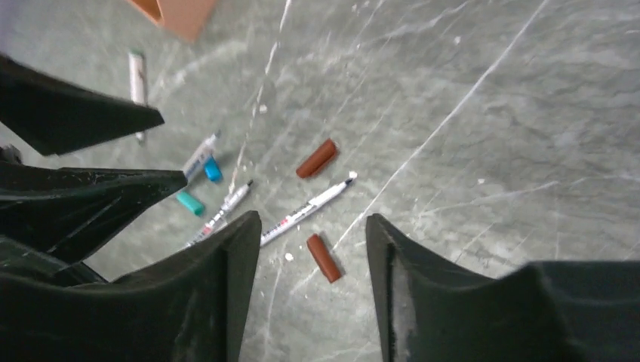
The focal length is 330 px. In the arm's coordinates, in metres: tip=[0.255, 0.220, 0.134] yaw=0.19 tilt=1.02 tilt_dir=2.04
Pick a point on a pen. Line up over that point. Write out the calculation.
Pen: pixel (314, 204)
Going straight down, the gripper lands at: (384, 214)
Error right in the picture: about -0.059 m
Error up in the picture: about 0.009 m
Picture right, in the arm's axes = (cos(yaw), sin(yaw)) = (cos(0.19), sin(0.19)) = (0.982, 0.189)
Picture up, in the arm's axes = (-sin(yaw), cos(yaw)) = (-0.189, 0.982)
Move = error right * picture right + error up * picture up = -0.059 * (0.982, 0.189) + 0.009 * (-0.189, 0.982) = (-0.060, -0.002) m
Goal = tip + move = (0.255, 0.220) + (-0.060, -0.002) = (0.195, 0.218) m
Distance to move = sqrt((-0.060)^2 + (-0.002)^2) = 0.060 m
Lined up before the move (within 0.02 m)? 0.060 >= 0.02, so no
